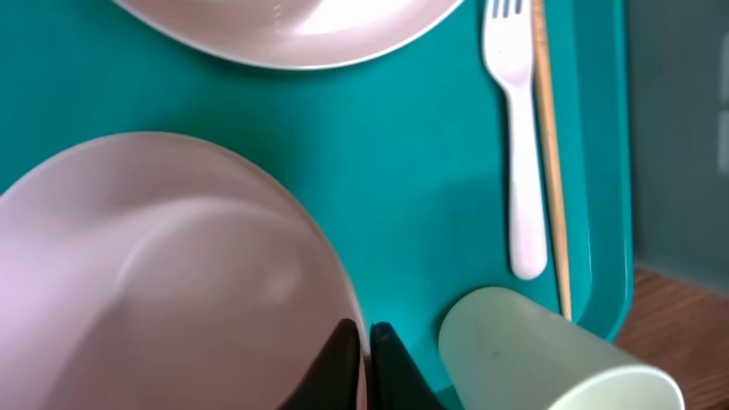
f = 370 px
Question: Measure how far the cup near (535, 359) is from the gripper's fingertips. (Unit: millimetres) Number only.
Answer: 88

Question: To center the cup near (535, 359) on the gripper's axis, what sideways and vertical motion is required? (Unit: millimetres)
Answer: 68 to the right, 45 down

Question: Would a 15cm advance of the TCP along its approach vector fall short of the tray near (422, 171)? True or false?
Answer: False

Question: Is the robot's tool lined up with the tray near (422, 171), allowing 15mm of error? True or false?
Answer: False

